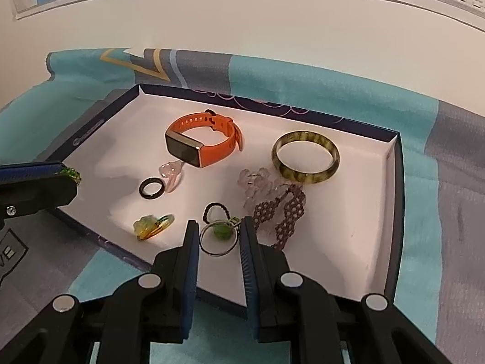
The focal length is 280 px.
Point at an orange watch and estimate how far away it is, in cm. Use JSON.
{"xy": [184, 147], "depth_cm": 24.3}
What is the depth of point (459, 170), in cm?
21.4
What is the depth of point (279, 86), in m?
0.314
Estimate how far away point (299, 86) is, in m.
0.302
